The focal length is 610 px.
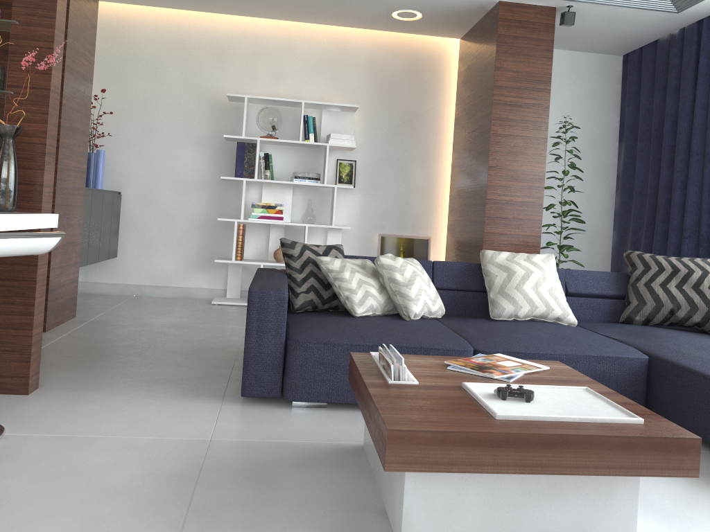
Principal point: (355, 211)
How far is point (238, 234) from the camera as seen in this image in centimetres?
533

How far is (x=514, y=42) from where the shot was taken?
4.67 meters

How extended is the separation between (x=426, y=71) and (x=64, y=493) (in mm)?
4809

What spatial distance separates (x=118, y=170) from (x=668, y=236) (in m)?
4.69

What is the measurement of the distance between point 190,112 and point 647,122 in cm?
408

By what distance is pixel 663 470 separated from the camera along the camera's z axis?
1521 millimetres

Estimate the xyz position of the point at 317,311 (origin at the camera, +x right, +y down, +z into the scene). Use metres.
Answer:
(-0.21, 0.54, 3.33)

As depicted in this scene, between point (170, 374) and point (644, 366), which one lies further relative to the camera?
point (170, 374)

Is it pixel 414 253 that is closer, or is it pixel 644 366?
pixel 644 366

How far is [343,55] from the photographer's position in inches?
224

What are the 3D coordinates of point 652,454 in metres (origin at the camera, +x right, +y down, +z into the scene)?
(0.74, 0.60, 1.52)

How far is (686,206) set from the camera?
15.6ft

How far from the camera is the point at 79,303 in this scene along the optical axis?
16.0 ft

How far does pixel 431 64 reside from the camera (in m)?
5.78

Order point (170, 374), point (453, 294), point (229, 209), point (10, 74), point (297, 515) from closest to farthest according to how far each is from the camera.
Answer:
point (297, 515)
point (10, 74)
point (170, 374)
point (453, 294)
point (229, 209)

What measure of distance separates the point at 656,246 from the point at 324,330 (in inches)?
140

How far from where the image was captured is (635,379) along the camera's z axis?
2774 millimetres

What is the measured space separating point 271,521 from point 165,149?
4.35m

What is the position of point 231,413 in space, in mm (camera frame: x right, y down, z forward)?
(-502, 825, 2500)

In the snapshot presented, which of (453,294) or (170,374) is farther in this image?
(453,294)

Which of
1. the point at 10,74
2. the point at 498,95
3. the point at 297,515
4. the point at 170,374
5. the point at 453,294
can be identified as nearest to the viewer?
the point at 297,515

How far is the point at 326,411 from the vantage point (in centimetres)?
260

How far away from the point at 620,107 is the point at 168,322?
14.8ft
